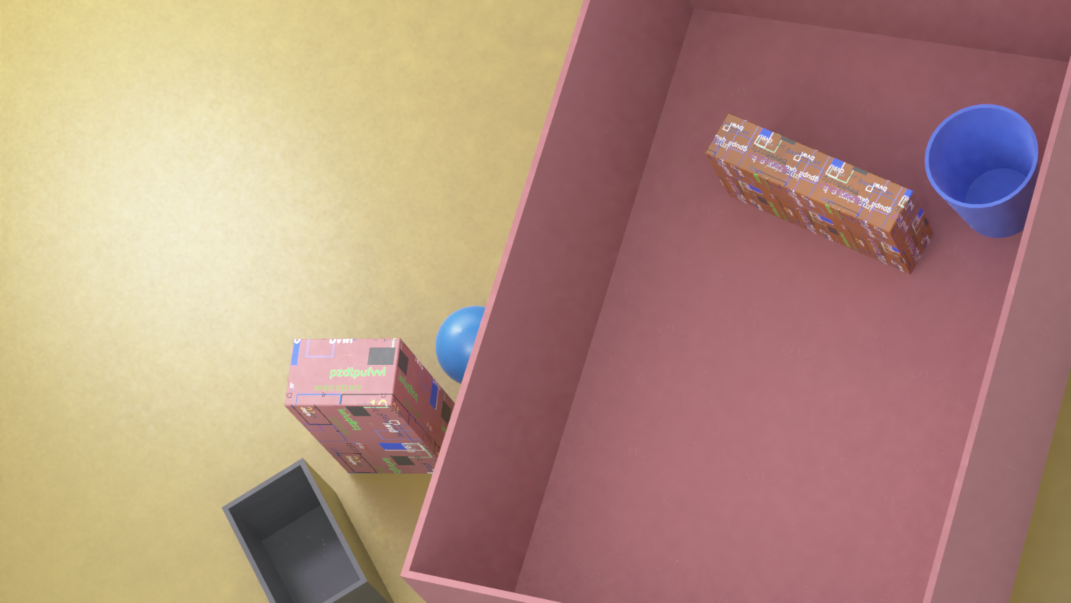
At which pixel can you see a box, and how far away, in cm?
(820, 193), 294.1 cm

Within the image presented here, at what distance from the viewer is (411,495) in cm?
304.0

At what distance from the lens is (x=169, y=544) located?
3087mm

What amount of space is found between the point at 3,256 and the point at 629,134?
1.931ft

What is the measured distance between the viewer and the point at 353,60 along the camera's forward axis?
322.2 centimetres

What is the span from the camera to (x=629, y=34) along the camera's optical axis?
118.49 inches

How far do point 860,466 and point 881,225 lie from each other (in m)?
0.19

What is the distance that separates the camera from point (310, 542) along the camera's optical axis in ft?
9.99

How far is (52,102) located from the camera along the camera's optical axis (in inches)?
129.76

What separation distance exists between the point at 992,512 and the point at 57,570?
0.82 m

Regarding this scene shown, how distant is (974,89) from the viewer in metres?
3.03

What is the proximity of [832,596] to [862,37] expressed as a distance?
1.607 feet

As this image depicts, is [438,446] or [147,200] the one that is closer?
[438,446]

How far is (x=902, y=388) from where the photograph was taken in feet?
9.67

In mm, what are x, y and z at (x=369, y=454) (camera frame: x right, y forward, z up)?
(-135, 3016, -125)

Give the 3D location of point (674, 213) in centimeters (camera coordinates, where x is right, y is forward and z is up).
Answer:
(11.5, 306.9, 7.3)

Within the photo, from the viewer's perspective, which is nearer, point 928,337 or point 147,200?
point 928,337

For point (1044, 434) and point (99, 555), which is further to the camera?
point (99, 555)
